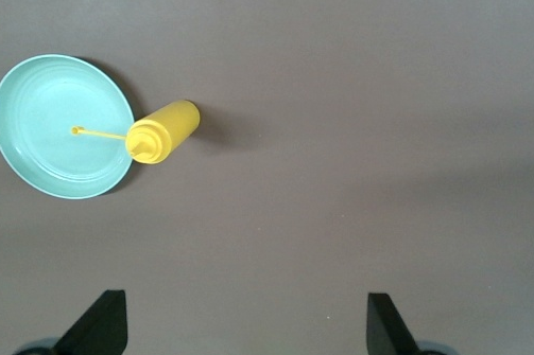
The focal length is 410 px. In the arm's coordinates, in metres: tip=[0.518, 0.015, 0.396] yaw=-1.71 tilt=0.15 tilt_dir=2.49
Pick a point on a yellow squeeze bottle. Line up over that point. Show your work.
Yellow squeeze bottle: pixel (160, 131)
Where the gripper would land: (288, 125)
Error right in the image: about -0.122 m
Error up in the image: about 0.019 m
Image right, in the arm's axes = (cos(yaw), sin(yaw)) = (cos(-1.71), sin(-1.71)) = (-0.139, -0.990)
Image up, in the arm's axes = (-sin(yaw), cos(yaw)) = (0.990, -0.139)
Move = error right * image right + error up * image up = -0.122 * (-0.139, -0.990) + 0.019 * (0.990, -0.139) = (0.036, 0.118) m
Target = tip + move = (0.518, 0.015) + (0.036, 0.118) = (0.554, 0.133) m
Length of the move = sqrt(0.036^2 + 0.118^2) = 0.123 m
Already lined up (within 0.02 m)? 0.123 >= 0.02, so no
